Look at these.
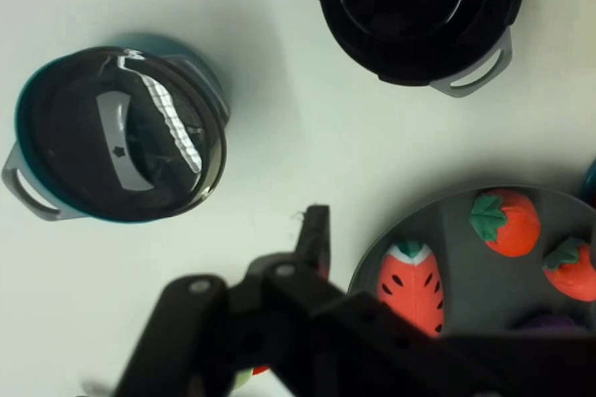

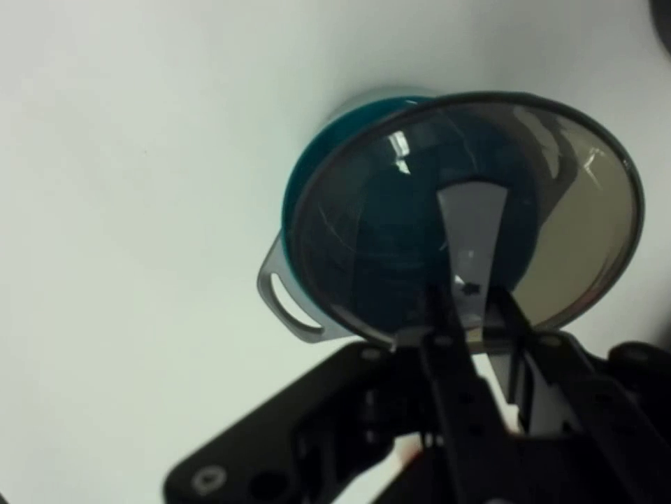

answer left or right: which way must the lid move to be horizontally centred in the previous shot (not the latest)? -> Right
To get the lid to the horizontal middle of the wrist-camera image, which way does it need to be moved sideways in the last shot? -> Left
